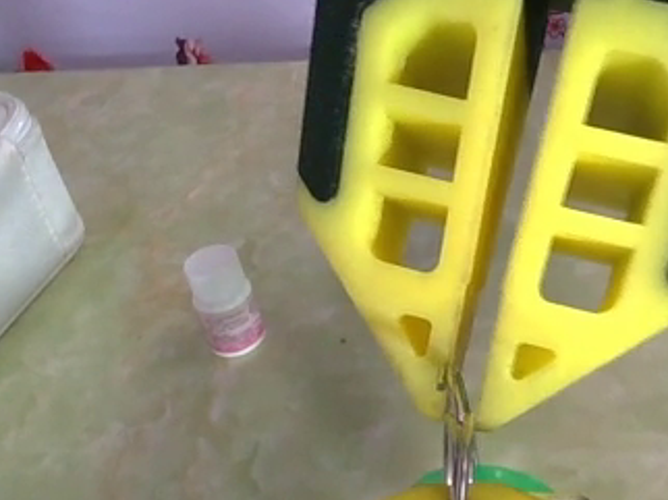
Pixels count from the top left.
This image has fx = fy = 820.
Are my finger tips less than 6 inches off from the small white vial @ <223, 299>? No
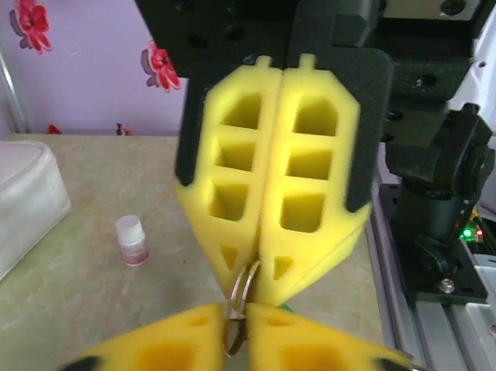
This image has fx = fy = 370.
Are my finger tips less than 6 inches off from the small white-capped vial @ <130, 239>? No
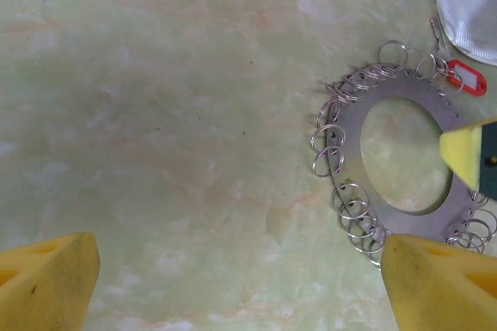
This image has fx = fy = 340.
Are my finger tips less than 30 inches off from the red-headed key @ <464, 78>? Yes
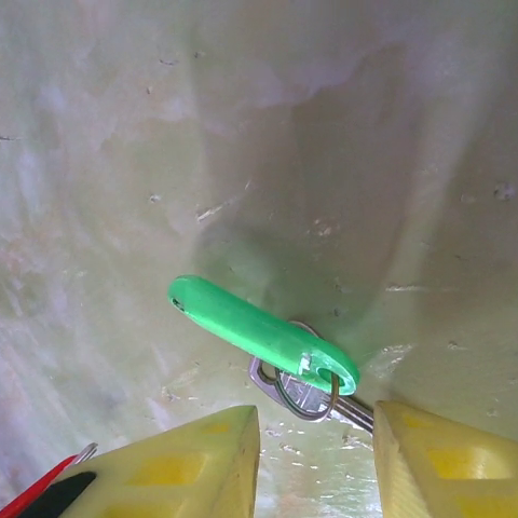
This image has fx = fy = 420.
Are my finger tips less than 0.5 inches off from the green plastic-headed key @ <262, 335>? No
